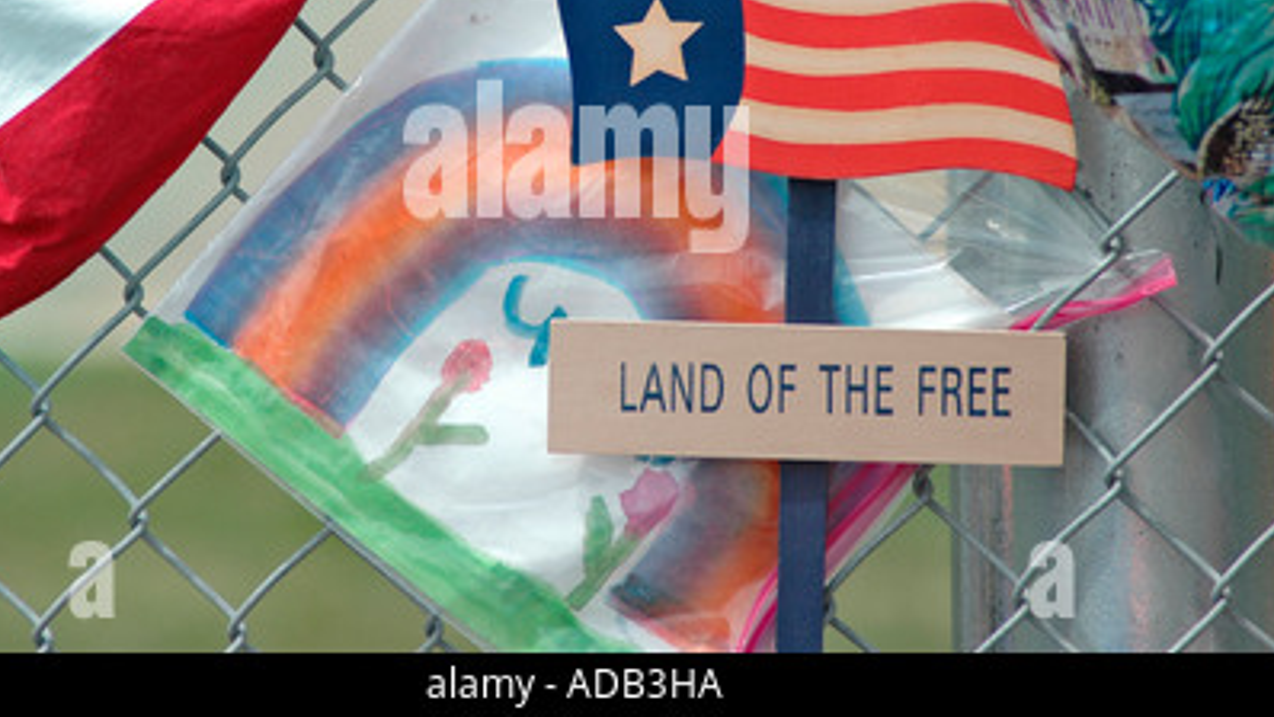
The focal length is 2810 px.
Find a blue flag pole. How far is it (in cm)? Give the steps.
Location: (805, 472)
Edge pixels: (798, 651), (814, 180)
Apparent span = √((814 - 798)² + (651 - 180)²) = 471 px
Actual span ≈ 17.7 cm
Depth = focal length × actual span / apparent span = 2810 × 17.7 / 471 = 105.6 cm
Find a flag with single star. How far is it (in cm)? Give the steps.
Location: (808, 56)
Edge pixels: (564, 24), (1064, 94)
Apparent span = √((1064 - 564)² + (94 - 24)²) = 505 px
Actual span ≈ 18.7 cm
Depth = focal length × actual span / apparent span = 2810 × 18.7 / 505 = 104.1 cm
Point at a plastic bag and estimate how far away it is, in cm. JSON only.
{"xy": [475, 292], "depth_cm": 106.7}
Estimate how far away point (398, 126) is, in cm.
106.5
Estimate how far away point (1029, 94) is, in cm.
105.1
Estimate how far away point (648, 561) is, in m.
1.075
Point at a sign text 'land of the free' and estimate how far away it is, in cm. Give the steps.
Location: (808, 392)
Edge pixels: (552, 385), (1064, 398)
Apparent span = √((1064 - 552)² + (398 - 385)²) = 512 px
Actual span ≈ 18.9 cm
Depth = focal length × actual span / apparent span = 2810 × 18.9 / 512 = 103.7 cm
